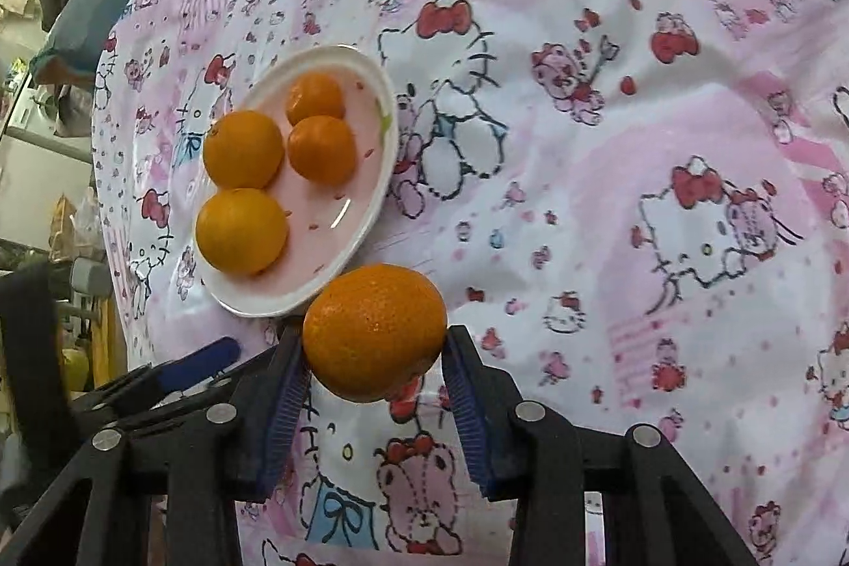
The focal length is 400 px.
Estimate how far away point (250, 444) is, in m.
0.070
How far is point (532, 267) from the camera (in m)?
0.165
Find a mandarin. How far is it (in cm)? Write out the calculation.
Location: (375, 326)
Endpoints: (311, 370), (436, 289)
Span in the image = sqrt((436 - 311)**2 + (370 - 289)**2) = 149 px
Physical span ~ 4.3 cm
Depth = focal length * physical span / span in the image = 400 * 4.3 / 149 = 11.5 cm
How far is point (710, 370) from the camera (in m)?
0.109
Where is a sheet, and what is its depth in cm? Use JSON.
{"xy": [639, 27], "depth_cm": 15.4}
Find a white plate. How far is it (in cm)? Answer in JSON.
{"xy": [328, 221], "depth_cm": 25.6}
